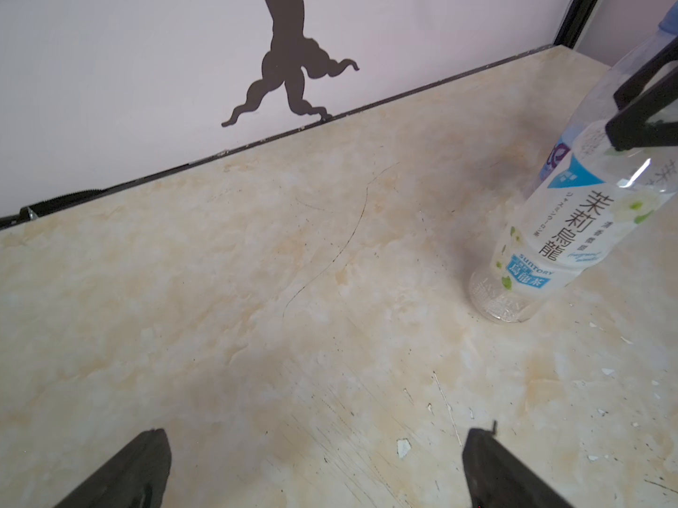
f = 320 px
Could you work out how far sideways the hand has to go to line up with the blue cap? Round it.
11 inches to the right

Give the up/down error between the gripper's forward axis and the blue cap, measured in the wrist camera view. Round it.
5 inches up

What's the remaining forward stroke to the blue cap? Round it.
10 inches

